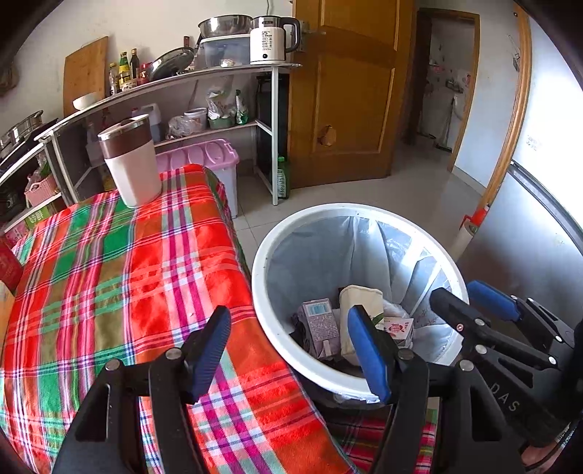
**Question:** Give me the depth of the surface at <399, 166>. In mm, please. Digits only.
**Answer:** 1738

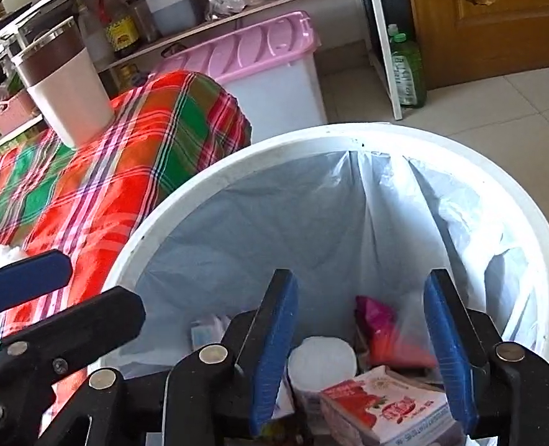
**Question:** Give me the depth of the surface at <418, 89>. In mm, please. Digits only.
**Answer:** 1023

